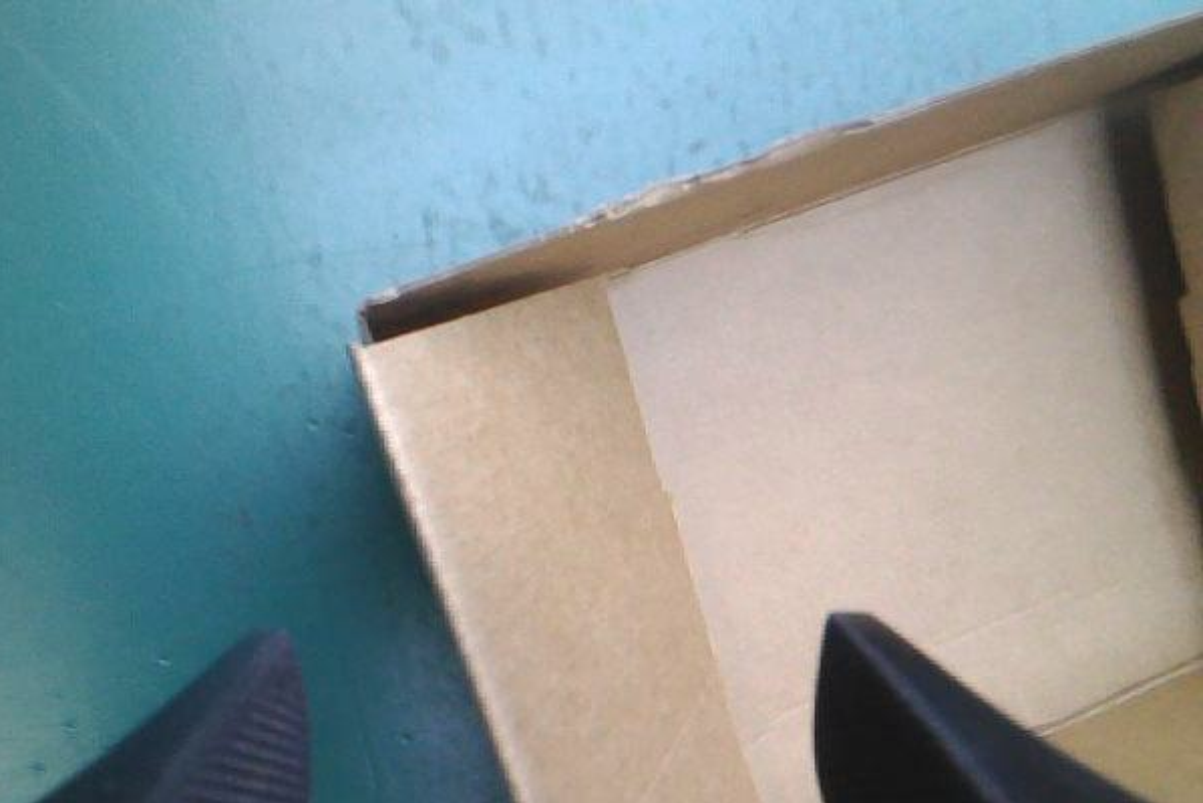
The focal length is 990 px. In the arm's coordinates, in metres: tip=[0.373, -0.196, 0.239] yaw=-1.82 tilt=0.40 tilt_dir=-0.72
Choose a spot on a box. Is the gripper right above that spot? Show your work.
Box: pixel (866, 367)
Spot straight below the gripper: (446, 542)
Gap right in the picture ~ 0.128 m
Gap up in the picture ~ 0.047 m
Picture right, in the arm's axes = (cos(yaw), sin(yaw)) = (cos(-1.82), sin(-1.82)) = (-0.247, -0.969)
Picture up, in the arm's axes = (-sin(yaw), cos(yaw)) = (0.969, -0.247)
Move = gap right * picture right + gap up * picture up = 0.128 * (-0.247, -0.969) + 0.047 * (0.969, -0.247) = (0.014, -0.136) m
New position = tip + move = (0.373, -0.196) + (0.014, -0.136) = (0.387, -0.332) m
Length of the move = sqrt(0.014**2 + (-0.136)**2) = 0.137 m
Lined up (within 0.02 m)? 0.137 >= 0.02, so no
